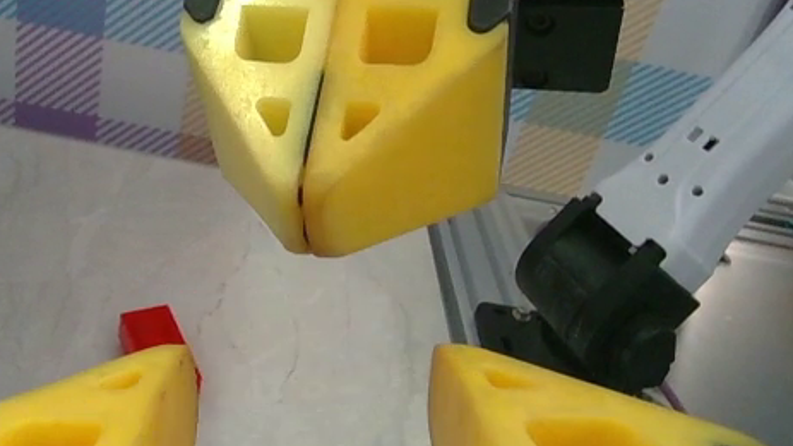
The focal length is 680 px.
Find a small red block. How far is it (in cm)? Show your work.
Location: (151, 326)
Edge pixels: (118, 334), (177, 323)
Apparent size = √((177 − 118)² + (334 − 323)²) = 60 px
Actual size ≈ 3.6 cm
Depth = focal length × actual size ÷ apparent size = 680 × 3.6 ÷ 60 = 40.8 cm
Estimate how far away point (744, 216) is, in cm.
35.0
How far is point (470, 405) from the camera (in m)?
0.07
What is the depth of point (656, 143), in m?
0.38
